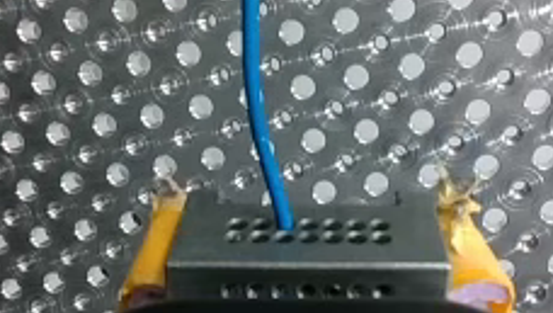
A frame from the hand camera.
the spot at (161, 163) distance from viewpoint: 28.6 cm.
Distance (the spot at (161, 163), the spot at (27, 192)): 5.9 cm.
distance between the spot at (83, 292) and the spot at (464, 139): 16.7 cm.
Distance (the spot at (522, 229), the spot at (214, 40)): 13.2 cm.
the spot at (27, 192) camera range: 30.1 cm.
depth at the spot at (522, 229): 26.0 cm.
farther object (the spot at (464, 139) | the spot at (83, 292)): The spot at (83, 292).
